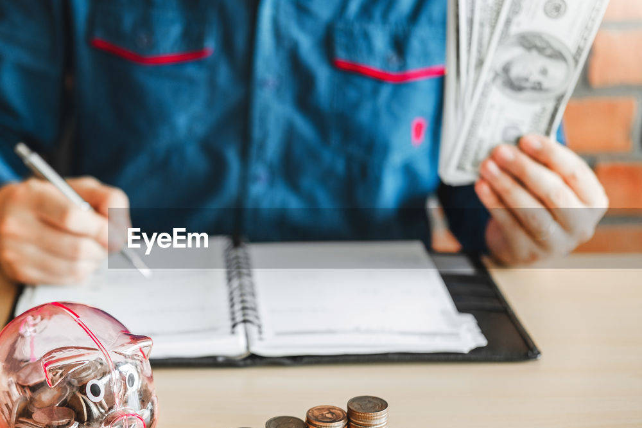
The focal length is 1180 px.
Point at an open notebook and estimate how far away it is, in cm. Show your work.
Location: (278, 300)
Edge pixels: (22, 293), (472, 316)
Size in the image = √((472 − 22)² + (316 − 293)²) = 451 px
Physical size ≈ 35.5 cm
Distance = focal length × physical size / size in the image = 1180 × 35.5 / 451 = 92.9 cm
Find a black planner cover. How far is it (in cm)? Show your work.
Location: (465, 298)
Edge pixels: (13, 315), (513, 315)
Size in the image = 513 − 13 = 500 px
Physical size ≈ 38.6 cm
Distance = focal length × physical size / size in the image = 1180 × 38.6 / 500 = 91.1 cm
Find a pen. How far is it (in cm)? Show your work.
Location: (70, 195)
Edge pixels: (17, 144), (151, 276)
Size in the image = √((151 − 17)² + (276 − 144)²) = 188 px
Physical size ≈ 15.7 cm
Distance = focal length × physical size / size in the image = 1180 × 15.7 / 188 = 98.5 cm
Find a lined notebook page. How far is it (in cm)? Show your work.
Location: (354, 301)
Edge pixels: (255, 291), (475, 321)
Size in the image = √((475 − 255)² + (321 − 291)²) = 222 px
Physical size ≈ 17.4 cm
Distance = focal length × physical size / size in the image = 1180 × 17.4 / 222 = 92.5 cm
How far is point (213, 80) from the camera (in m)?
1.171
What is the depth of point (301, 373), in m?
0.842
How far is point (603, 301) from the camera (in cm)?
95.4
